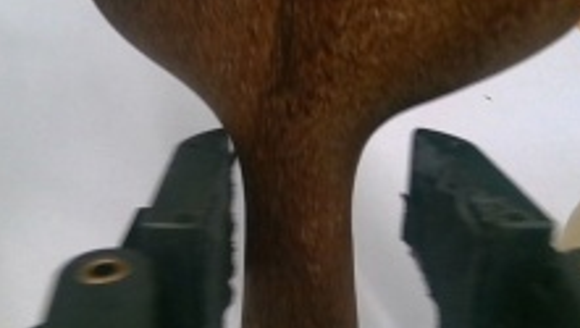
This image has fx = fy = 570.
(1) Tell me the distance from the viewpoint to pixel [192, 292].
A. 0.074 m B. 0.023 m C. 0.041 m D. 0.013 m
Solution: A. 0.074 m
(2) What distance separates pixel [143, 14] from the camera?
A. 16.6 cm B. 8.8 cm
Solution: B. 8.8 cm
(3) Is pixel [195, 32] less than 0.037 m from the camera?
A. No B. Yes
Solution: A. No
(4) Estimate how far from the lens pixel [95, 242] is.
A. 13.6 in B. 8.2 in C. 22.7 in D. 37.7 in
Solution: B. 8.2 in
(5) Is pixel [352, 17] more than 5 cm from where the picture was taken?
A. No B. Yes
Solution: B. Yes
